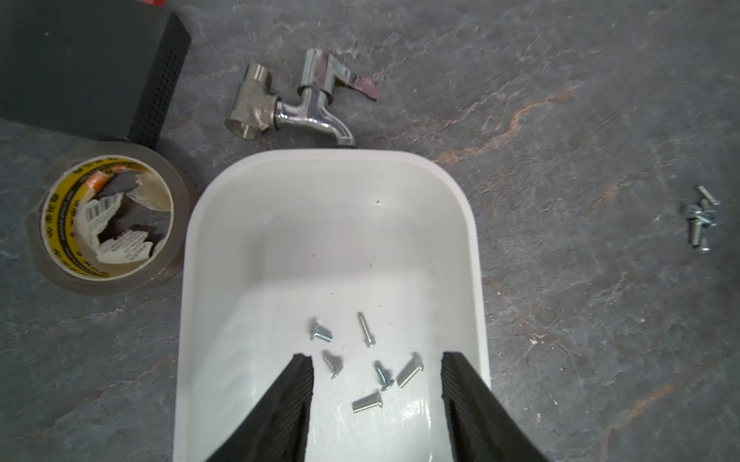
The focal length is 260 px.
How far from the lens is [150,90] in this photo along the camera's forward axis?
0.188 m

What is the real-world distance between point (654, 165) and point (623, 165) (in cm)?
3.6

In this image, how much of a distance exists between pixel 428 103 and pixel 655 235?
0.249 m

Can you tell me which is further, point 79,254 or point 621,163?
point 621,163

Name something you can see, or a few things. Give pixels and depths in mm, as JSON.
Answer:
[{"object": "torn paper scrap", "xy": [98, 207], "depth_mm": 184}]

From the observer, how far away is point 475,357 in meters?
0.149

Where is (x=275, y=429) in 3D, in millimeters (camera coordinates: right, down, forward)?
(-24, 48, 64)

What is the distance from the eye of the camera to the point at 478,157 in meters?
0.236

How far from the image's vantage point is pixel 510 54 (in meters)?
0.257

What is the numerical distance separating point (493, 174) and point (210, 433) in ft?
0.873

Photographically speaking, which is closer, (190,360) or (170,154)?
(190,360)

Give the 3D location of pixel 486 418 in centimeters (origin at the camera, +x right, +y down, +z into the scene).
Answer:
(2.8, 4.5, 6.4)

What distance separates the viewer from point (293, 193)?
0.610ft

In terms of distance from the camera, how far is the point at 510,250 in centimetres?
22.7

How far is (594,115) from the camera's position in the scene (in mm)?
259

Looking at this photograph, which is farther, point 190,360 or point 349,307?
point 349,307

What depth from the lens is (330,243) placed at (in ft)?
0.676

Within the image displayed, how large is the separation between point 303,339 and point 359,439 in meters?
0.079
